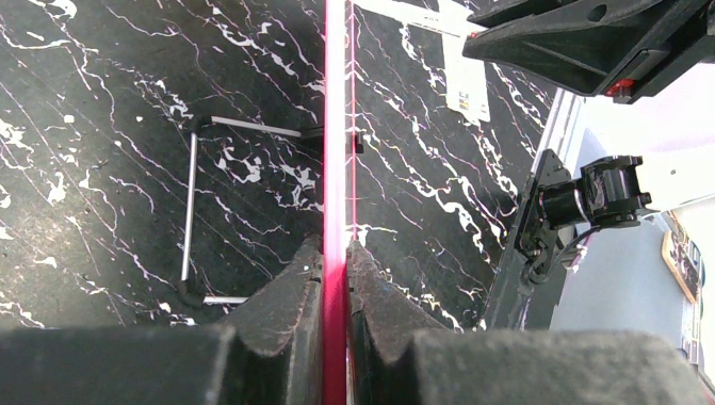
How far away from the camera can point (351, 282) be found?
0.332 ft

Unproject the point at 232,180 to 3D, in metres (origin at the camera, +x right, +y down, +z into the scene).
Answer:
(-0.106, -0.019, 0.389)

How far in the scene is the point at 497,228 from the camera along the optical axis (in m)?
0.606

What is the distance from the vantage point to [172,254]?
0.345 meters

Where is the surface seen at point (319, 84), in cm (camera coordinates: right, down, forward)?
(-4.0, -12.1, 47.0)

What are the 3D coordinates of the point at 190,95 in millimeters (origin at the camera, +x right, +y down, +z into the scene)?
(-141, -90, 381)

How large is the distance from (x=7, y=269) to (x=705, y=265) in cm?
128.8

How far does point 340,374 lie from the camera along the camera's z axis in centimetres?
11.2

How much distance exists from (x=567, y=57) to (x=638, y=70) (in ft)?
0.116

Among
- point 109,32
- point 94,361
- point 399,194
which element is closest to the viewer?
point 94,361

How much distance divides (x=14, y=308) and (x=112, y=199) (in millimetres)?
91

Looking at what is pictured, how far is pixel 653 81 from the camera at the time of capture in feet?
0.779

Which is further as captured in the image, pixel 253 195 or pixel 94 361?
pixel 253 195

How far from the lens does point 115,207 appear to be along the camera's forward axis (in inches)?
12.87

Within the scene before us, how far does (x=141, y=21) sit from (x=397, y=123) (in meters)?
0.285

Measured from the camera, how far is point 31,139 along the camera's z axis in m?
0.303

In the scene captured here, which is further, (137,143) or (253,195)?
(253,195)

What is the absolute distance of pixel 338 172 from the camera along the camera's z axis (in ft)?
0.422

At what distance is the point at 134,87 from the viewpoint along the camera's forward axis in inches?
13.91

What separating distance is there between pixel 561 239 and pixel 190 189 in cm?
53.7

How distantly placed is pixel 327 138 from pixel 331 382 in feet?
0.214

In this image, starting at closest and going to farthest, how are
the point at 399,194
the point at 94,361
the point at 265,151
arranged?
1. the point at 94,361
2. the point at 265,151
3. the point at 399,194

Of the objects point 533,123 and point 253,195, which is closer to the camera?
point 253,195
